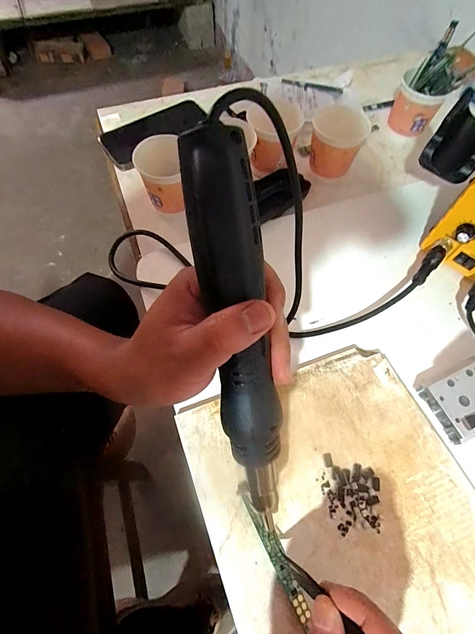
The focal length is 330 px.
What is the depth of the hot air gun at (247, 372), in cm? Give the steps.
Opposite edges: (205, 123), (272, 511)
Actual size: about 22.8 cm
Size in pixels = sqrt((272 - 205)^2 + (511 - 123)^2) = 394 px
Distance from the camera = focal length * actual size / size in pixels = 330 * 22.8 / 394 = 19.1 cm
